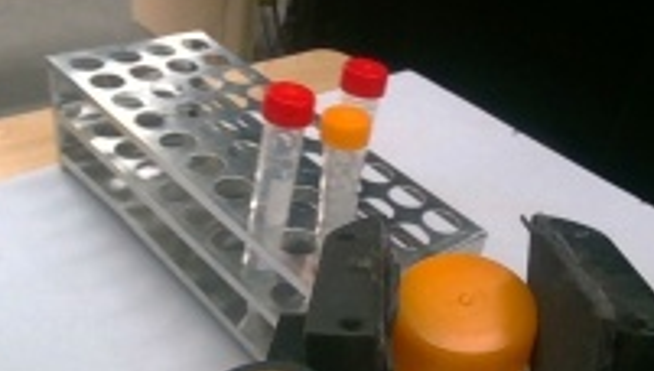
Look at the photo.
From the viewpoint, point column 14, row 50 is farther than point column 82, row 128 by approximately 1.791m.
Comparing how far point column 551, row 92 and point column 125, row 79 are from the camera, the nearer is point column 125, row 79.
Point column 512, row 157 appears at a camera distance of 0.564m.
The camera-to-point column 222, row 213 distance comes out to 0.320m.
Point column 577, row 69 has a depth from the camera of 1.184m.
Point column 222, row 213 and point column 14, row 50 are 2.114m apart.
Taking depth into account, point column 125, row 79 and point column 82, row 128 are 0.038m apart.
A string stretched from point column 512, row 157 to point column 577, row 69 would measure 0.698m.
